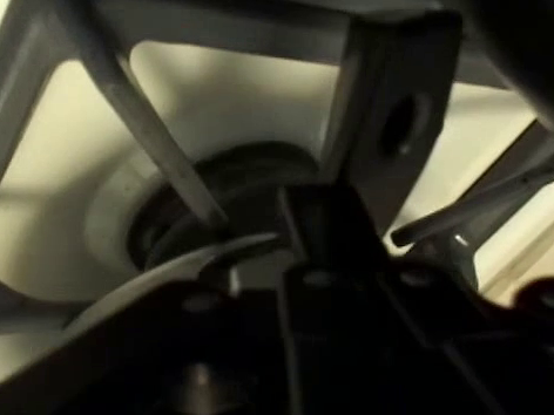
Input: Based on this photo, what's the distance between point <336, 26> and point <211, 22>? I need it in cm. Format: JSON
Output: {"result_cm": 4}
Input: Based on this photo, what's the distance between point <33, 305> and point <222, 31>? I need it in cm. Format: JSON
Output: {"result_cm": 11}
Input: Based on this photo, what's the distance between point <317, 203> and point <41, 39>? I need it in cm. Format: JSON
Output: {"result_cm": 8}
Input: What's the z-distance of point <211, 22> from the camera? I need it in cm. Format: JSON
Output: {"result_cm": 22}
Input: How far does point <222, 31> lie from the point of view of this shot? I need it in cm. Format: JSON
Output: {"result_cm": 23}
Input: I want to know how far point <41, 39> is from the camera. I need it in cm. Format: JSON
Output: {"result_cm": 20}
